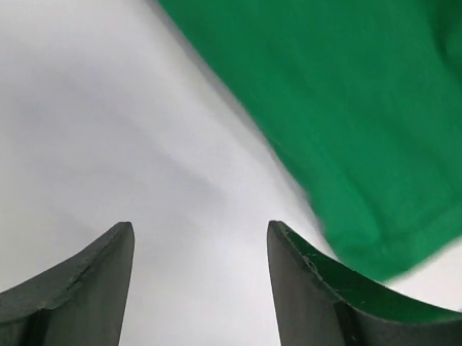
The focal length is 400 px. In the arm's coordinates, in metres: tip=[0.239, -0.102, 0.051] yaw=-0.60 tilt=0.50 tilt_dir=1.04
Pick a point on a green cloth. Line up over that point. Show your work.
Green cloth: pixel (370, 49)
Going straight down, the gripper lands at: (203, 185)
Error right in the picture ≈ 0.068 m
Error up in the picture ≈ 0.061 m
Picture right, in the arm's axes = (cos(yaw), sin(yaw)) = (cos(-0.60), sin(-0.60)) = (0.825, -0.565)
Picture up, in the arm's axes = (-sin(yaw), cos(yaw)) = (0.565, 0.825)
Move = error right × picture right + error up × picture up = 0.068 × (0.825, -0.565) + 0.061 × (0.565, 0.825) = (0.091, 0.012) m
Target = tip + move = (0.239, -0.102) + (0.091, 0.012) = (0.330, -0.090) m
Distance to move = √(0.091² + 0.012²) = 0.092 m
Lined up before moving (within 0.02 m)? 0.092 ≥ 0.02, so no
